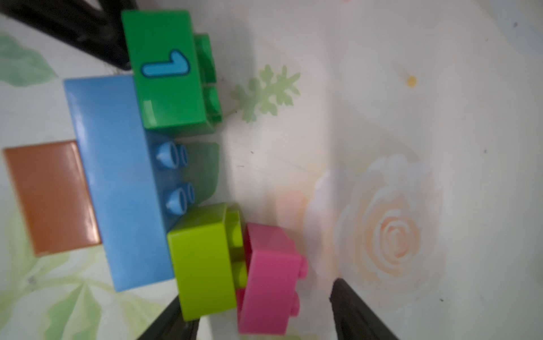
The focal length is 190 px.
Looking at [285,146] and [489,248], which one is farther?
[489,248]

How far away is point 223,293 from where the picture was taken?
0.071 meters

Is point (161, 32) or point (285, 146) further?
point (285, 146)

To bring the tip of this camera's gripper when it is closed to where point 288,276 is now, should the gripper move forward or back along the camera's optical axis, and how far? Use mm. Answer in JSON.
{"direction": "back", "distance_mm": 18}

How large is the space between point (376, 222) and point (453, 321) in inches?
3.86

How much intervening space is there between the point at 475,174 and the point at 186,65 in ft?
0.591

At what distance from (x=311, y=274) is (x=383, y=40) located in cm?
13.1

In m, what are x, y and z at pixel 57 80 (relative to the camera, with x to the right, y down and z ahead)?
(-0.091, -0.039, 0.083)

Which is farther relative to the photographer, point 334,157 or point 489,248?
point 489,248

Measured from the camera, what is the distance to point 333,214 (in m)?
0.111

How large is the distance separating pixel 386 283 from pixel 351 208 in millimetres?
54

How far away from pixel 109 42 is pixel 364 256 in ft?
0.515

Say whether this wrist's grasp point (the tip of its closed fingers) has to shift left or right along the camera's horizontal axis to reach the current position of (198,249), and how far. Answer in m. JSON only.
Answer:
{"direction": "left", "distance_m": 0.025}

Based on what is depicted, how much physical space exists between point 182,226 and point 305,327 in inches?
3.87

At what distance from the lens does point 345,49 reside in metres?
0.103

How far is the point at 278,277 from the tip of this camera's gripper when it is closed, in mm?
23

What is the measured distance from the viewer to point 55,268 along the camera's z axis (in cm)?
9.0

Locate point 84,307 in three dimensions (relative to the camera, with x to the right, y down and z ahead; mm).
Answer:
(-90, 60, 94)

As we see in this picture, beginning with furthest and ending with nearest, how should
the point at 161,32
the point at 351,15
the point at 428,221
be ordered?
the point at 428,221
the point at 351,15
the point at 161,32

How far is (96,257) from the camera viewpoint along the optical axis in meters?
0.092

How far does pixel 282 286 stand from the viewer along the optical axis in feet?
0.254

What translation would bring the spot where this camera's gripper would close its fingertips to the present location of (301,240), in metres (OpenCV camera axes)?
(0.020, -0.017, 0.014)

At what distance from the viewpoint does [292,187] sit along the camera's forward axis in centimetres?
10.5

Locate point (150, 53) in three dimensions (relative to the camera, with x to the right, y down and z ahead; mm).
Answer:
(-38, -37, 62)

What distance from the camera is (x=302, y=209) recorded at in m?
0.108

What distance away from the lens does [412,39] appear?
10.9 centimetres

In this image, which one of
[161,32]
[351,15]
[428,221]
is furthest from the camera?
[428,221]
